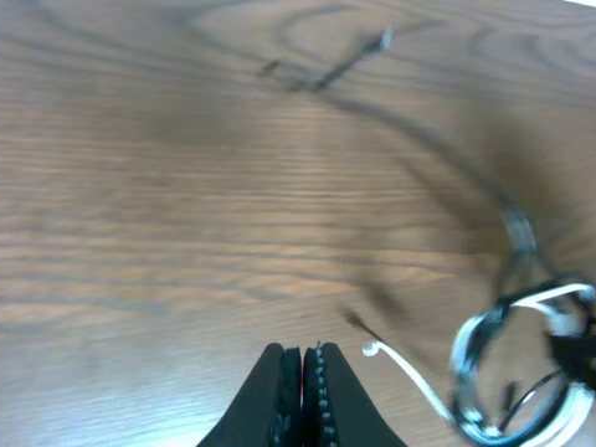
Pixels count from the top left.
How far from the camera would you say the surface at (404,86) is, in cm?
41.9 cm

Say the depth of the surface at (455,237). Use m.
0.406 m

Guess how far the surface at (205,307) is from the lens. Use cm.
31.3 cm

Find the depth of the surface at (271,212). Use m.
0.345 m

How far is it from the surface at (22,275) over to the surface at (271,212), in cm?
18.5 cm

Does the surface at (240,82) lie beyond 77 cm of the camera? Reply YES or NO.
NO

